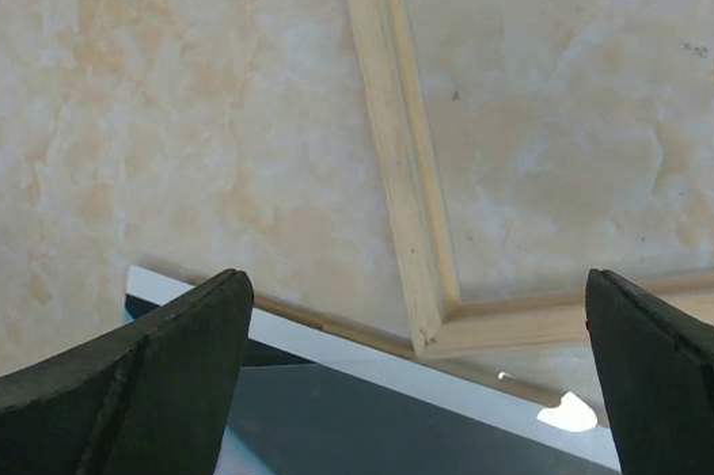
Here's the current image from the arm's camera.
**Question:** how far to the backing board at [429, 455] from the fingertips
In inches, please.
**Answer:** Around 6.2 in.

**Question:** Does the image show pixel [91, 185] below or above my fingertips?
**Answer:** Above.

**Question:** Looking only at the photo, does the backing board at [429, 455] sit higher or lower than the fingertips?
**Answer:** Lower.

